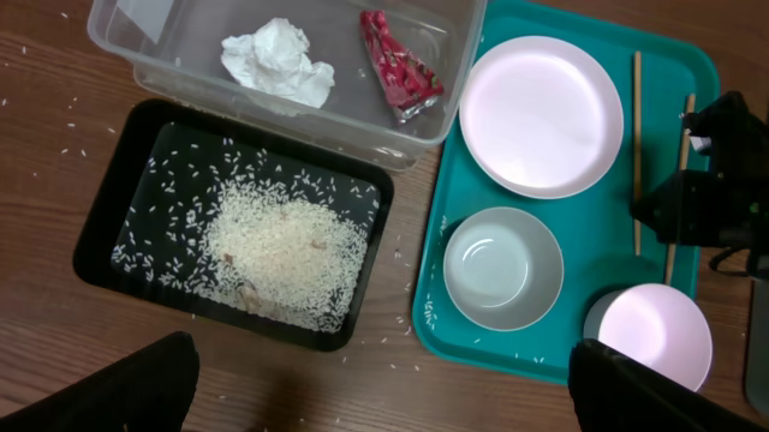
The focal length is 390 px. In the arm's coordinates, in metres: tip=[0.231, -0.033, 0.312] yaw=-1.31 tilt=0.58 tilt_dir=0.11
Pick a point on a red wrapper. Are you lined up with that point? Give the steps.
Red wrapper: pixel (412, 85)
Where the gripper would land: (354, 285)
Error right in the image ≈ 0.055 m
Error up in the image ≈ 0.206 m
Image right, in the arm's axes = (cos(yaw), sin(yaw)) = (cos(-1.31), sin(-1.31)) = (0.258, -0.966)
Image up, in the arm's axes = (-sin(yaw), cos(yaw)) = (0.966, 0.258)
Move = error right × image right + error up × image up = 0.055 × (0.258, -0.966) + 0.206 × (0.966, 0.258) = (0.213, 0.000) m
Goal = tip + move = (0.231, -0.033) + (0.213, 0.000) = (0.444, -0.033) m
Distance to move = √(0.213² + 0.000²) = 0.213 m
Lined up (within 0.02 m)? 0.213 ≥ 0.02, so no
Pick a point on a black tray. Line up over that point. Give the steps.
Black tray: pixel (161, 121)
Where the gripper would land: (354, 285)
Error right in the image ≈ -0.204 m
Error up in the image ≈ 0.166 m
Image right, in the arm's axes = (cos(yaw), sin(yaw)) = (cos(-1.31), sin(-1.31)) = (0.258, -0.966)
Image up, in the arm's axes = (-sin(yaw), cos(yaw)) = (0.966, 0.258)
Move = error right × image right + error up × image up = -0.204 × (0.258, -0.966) + 0.166 × (0.966, 0.258) = (0.108, 0.240) m
Goal = tip + move = (0.231, -0.033) + (0.108, 0.240) = (0.339, 0.207) m
Distance to move = √(0.108² + 0.240²) = 0.263 m
Already lined up (within 0.02 m)? 0.263 ≥ 0.02, so no
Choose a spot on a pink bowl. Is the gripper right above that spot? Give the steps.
Pink bowl: pixel (644, 319)
Where the gripper would land: (354, 285)
Error right in the image ≈ 0.316 m
Error up in the image ≈ -0.036 m
Image right, in the arm's axes = (cos(yaw), sin(yaw)) = (cos(-1.31), sin(-1.31)) = (0.258, -0.966)
Image up, in the arm's axes = (-sin(yaw), cos(yaw)) = (0.966, 0.258)
Move = error right × image right + error up × image up = 0.316 × (0.258, -0.966) + (-0.036) × (0.966, 0.258) = (0.047, -0.315) m
Goal = tip + move = (0.231, -0.033) + (0.047, -0.315) = (0.278, -0.348) m
Distance to move = √(0.047² + (-0.315)²) = 0.318 m
Lined up (within 0.02 m)? 0.318 ≥ 0.02, so no
